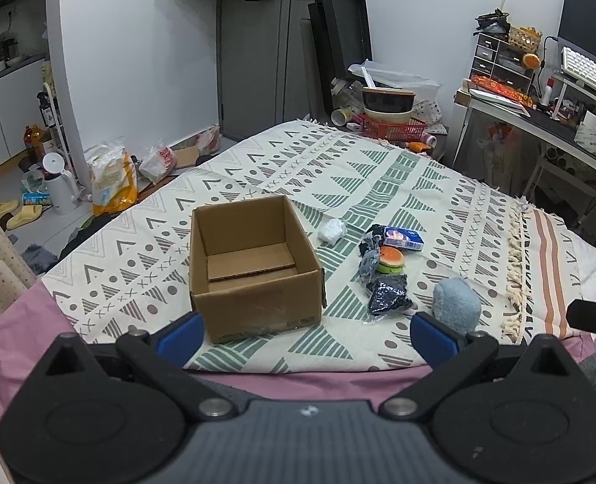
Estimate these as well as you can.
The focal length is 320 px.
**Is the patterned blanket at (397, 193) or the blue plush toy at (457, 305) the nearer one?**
the blue plush toy

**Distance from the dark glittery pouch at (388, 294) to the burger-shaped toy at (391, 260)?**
approx. 6.8 centimetres

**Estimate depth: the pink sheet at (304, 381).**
approx. 36.4 centimetres

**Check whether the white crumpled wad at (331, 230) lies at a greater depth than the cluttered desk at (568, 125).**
no

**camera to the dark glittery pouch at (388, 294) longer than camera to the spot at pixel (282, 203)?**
no

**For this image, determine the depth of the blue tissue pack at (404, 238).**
approx. 51.7 centimetres

